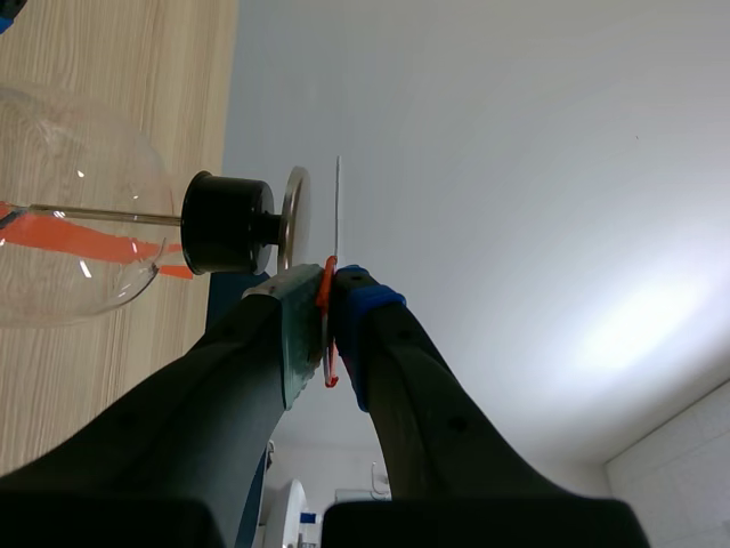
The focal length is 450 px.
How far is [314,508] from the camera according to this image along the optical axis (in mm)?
2478

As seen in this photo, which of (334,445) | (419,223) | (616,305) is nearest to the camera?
(419,223)

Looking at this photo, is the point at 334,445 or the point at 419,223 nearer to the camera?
the point at 419,223

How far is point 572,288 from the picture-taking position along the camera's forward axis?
58.15 inches

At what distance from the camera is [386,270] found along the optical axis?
1461 millimetres

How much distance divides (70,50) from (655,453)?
2.700 m

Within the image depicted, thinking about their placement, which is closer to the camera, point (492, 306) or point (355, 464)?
point (492, 306)

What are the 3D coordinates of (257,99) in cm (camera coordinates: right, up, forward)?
(-26.5, 39.6, 102.7)

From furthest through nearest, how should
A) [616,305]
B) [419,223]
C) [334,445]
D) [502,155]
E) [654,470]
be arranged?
[334,445], [654,470], [616,305], [419,223], [502,155]

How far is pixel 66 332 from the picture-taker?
277mm

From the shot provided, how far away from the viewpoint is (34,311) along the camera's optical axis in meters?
0.245

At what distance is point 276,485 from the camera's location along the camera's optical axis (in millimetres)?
2544

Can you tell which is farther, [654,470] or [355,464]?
[355,464]

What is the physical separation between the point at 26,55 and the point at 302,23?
0.785 metres

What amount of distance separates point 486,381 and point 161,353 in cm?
174.4

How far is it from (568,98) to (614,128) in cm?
14.9

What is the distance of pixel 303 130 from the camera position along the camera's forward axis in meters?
1.085

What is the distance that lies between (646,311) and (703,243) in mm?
324

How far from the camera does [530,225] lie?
1291 millimetres

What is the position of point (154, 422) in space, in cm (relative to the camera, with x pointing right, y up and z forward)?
(-3.1, -2.1, 6.2)

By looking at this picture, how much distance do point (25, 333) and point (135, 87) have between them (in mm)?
196

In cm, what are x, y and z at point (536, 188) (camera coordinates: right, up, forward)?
(44.1, 22.1, 119.4)

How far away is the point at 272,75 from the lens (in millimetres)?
985
